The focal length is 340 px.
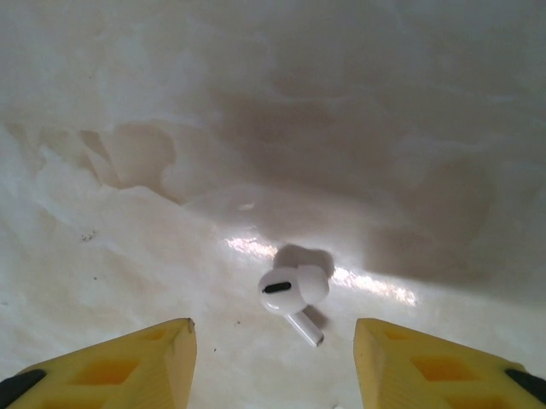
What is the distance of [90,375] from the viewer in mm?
67

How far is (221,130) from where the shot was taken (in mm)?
106

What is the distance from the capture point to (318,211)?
4.17 inches

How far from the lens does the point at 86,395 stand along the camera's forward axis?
5.8 centimetres

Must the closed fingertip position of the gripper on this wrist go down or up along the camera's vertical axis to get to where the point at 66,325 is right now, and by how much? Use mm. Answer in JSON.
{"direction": "down", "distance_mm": 24}

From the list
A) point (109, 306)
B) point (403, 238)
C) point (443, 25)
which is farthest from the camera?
point (109, 306)

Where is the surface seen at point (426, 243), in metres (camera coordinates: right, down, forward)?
(0.046, 0.010, 0.100)

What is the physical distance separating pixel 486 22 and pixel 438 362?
78 mm

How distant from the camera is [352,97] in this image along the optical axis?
91mm

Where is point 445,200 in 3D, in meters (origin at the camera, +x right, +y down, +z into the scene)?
(0.048, -0.002, 0.094)

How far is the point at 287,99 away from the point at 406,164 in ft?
0.12

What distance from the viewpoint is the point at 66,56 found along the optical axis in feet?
0.37

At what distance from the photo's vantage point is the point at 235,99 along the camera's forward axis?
0.10 meters

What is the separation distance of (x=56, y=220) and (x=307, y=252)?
4.28 inches

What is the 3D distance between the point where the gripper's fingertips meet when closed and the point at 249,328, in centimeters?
4.2

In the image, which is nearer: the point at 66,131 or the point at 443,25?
the point at 443,25

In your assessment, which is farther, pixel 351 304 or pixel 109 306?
pixel 109 306

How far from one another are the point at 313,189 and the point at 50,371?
78 millimetres

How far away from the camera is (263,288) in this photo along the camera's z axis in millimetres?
109

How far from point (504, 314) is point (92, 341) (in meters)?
0.18

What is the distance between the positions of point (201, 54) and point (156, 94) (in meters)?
0.02

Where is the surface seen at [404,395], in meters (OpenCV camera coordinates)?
(0.024, 0.034, 0.060)

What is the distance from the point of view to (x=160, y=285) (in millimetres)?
138

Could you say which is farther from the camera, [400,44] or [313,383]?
[313,383]

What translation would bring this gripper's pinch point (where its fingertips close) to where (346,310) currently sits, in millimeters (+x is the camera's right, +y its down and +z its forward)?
(25, 0, 23)

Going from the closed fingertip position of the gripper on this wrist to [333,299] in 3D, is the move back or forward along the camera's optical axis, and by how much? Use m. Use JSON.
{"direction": "forward", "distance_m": 0.023}

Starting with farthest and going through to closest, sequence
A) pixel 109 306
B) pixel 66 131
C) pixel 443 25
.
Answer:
pixel 109 306, pixel 66 131, pixel 443 25
